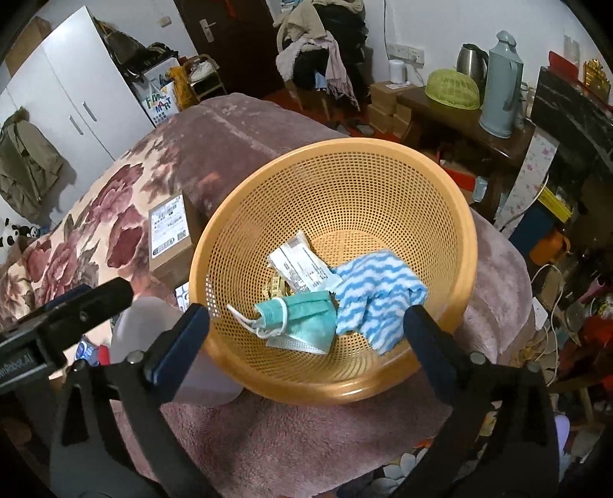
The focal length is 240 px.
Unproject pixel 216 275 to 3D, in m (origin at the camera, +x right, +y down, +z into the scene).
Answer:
(-0.098, 0.035, 0.253)

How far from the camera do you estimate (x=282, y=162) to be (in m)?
0.290

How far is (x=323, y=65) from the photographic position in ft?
3.700

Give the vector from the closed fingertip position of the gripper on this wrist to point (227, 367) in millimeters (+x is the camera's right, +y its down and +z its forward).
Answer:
(-62, 62, 34)

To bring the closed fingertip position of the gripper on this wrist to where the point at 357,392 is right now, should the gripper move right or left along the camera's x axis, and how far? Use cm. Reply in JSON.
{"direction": "right", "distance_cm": 3.3}

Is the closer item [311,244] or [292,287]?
[292,287]

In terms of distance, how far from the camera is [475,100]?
0.608 metres

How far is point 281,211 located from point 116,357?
0.267 metres

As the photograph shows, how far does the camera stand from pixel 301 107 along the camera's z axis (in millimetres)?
1719

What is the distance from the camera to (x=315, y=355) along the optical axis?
221 mm

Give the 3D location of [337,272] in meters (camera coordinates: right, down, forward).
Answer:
(0.041, 0.033, 0.273)

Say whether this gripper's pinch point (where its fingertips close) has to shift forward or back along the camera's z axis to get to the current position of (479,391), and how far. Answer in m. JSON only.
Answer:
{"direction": "back", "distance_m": 0.082}

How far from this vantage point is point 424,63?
0.911 meters

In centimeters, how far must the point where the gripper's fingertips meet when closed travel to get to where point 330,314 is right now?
11.0

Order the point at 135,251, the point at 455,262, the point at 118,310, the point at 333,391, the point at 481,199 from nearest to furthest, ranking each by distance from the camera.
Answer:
the point at 118,310, the point at 333,391, the point at 455,262, the point at 135,251, the point at 481,199

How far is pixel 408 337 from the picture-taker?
9.9 centimetres

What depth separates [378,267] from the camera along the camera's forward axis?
23.7 centimetres

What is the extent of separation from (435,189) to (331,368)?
7.51 inches

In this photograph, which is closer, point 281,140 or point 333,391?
point 333,391

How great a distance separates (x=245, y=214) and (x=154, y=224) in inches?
8.20

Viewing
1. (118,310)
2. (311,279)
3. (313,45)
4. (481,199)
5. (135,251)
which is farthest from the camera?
(313,45)

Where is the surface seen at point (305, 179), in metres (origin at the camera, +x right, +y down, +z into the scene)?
(0.003, -0.085, 0.302)

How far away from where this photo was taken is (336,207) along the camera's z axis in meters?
0.317

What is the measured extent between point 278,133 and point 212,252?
1.234 feet

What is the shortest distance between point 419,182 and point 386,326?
0.147m

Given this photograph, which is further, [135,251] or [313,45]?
[313,45]

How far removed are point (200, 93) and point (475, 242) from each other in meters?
1.868
